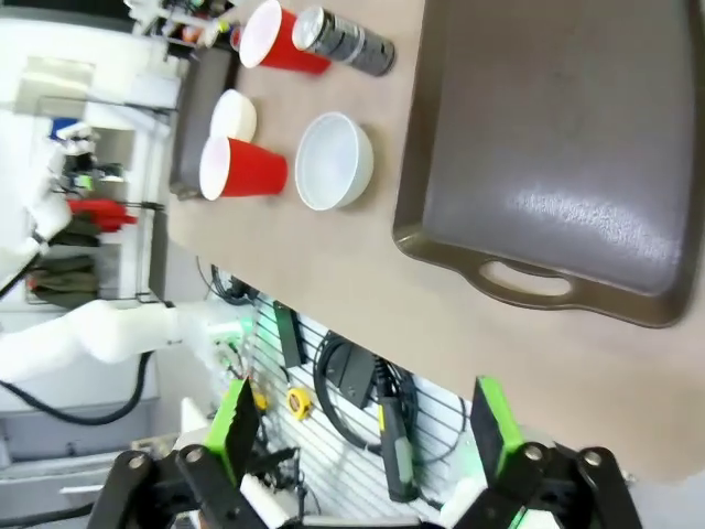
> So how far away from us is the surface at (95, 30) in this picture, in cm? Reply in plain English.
Depth: 270.9 cm.
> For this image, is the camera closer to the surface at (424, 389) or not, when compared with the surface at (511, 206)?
no
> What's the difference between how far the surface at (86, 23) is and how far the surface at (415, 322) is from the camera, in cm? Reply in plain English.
Something like 221.3 cm.
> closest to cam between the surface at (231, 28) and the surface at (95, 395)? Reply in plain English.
the surface at (231, 28)
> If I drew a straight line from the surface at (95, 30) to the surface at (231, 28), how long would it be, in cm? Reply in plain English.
Roughly 359.8 cm in a straight line.
